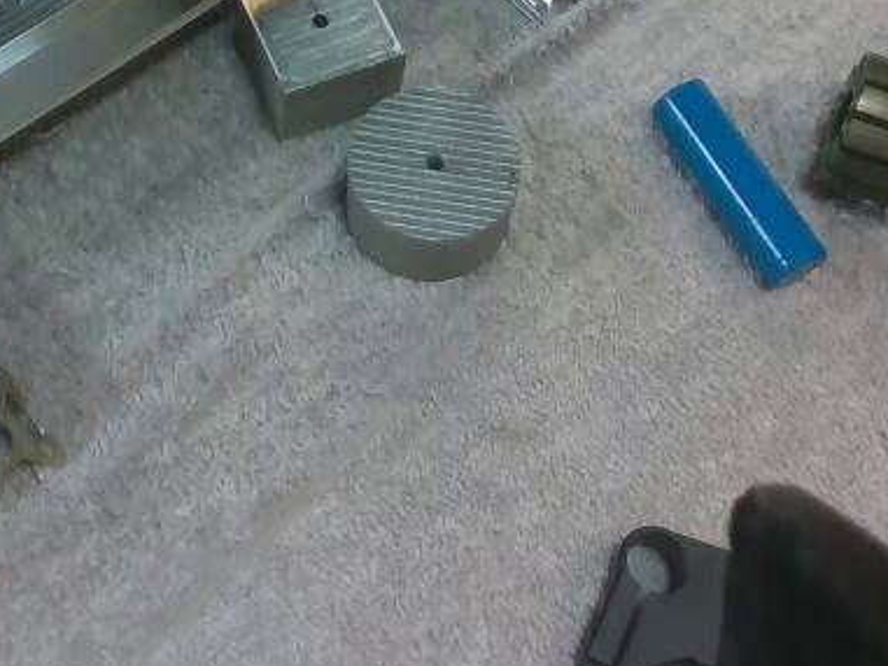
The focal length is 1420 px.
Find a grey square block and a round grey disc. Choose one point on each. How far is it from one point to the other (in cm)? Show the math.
Grey square block: pixel (315, 40), depth ≈ 41.7 cm
Round grey disc: pixel (437, 157), depth ≈ 40.0 cm
Difference in the image plane ≈ 4.8 cm
Depth difference = 41.7 − 40.0 = 1.7 cm
Total distance = √(difference in the image plane² + depth difference²) = √(4.8² + 1.7²) = 5.1 cm
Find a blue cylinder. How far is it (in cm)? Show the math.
Location: (746, 199)
Edges: (671, 90), (800, 276)
Apparent size = √((800 − 671)² + (276 − 90)²) = 226 px
Physical size ≈ 6.6 cm
Depth = focal length × physical size / apparent size = 1420 × 6.6 / 226 = 41.5 cm
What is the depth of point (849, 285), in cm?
41.2
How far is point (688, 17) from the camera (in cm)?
45.5
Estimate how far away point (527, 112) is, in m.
0.439
